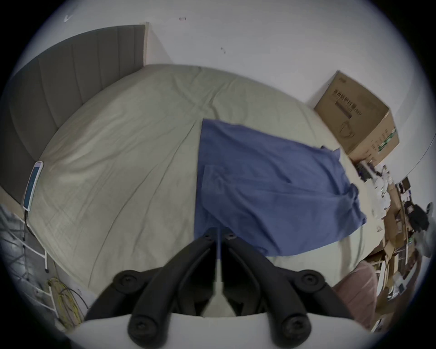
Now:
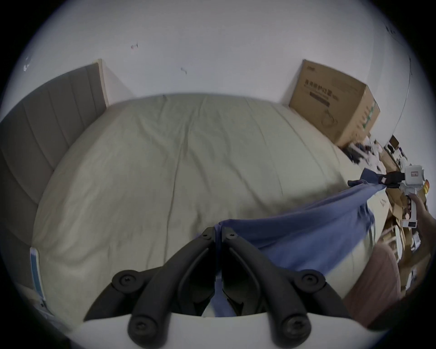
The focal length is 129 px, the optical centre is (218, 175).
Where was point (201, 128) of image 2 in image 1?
[228, 97]
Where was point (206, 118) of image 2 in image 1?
[233, 92]
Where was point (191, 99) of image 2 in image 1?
[224, 76]
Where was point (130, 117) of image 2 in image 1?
[165, 76]
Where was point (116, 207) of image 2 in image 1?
[137, 131]
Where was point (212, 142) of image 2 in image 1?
[234, 108]
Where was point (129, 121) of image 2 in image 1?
[163, 78]
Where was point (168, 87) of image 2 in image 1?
[204, 61]
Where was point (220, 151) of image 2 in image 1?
[239, 116]
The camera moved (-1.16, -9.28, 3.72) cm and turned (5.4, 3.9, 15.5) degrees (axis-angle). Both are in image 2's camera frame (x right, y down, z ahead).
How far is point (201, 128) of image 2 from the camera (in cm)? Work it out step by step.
In image 1: (228, 97)
Lens distortion: too large to triangulate
Depth by eye ≈ 44.8 cm
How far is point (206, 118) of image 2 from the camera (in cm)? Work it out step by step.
In image 1: (233, 92)
Lens distortion: too large to triangulate
Depth by eye ≈ 50.7 cm
